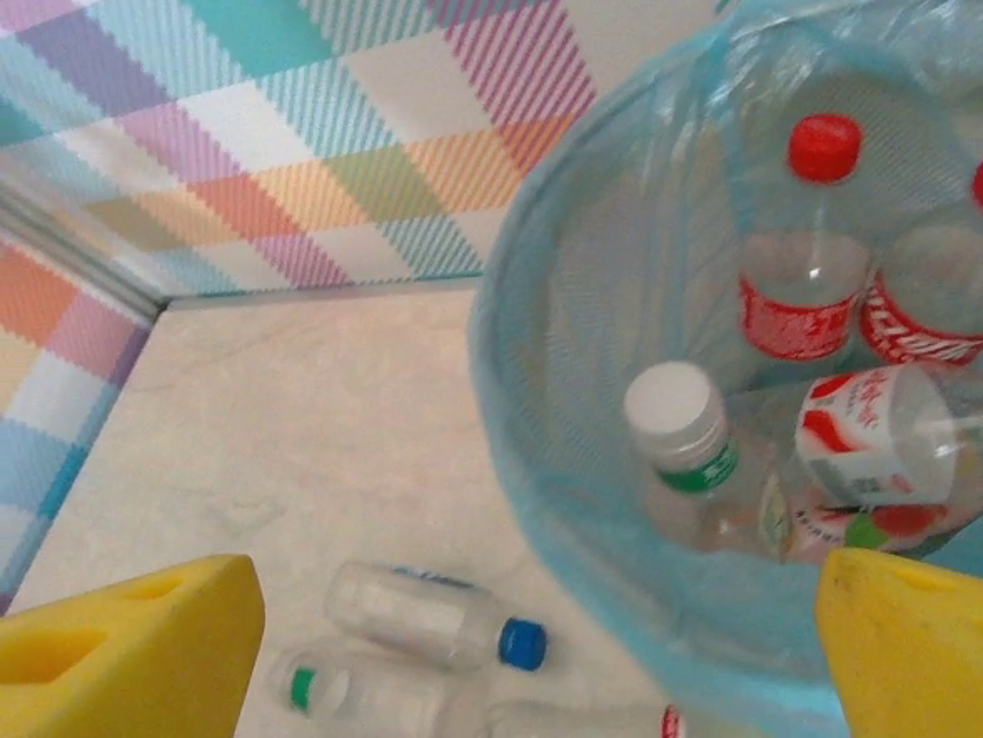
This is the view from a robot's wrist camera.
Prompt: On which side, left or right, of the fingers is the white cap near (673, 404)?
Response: Right.

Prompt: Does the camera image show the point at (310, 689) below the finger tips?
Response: Yes.

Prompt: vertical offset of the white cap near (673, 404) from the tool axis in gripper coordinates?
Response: Down by 0.070 m.

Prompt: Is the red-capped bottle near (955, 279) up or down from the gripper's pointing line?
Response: Down.

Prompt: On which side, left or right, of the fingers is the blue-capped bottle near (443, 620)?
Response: Left.

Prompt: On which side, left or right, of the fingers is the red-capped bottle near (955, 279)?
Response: Right.

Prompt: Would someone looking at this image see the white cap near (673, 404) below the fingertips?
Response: No.

